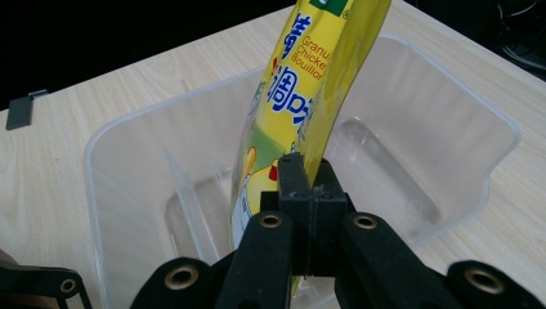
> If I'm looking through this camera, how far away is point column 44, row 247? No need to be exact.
around 223 mm
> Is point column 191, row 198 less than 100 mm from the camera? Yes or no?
no
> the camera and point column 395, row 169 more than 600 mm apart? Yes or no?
no
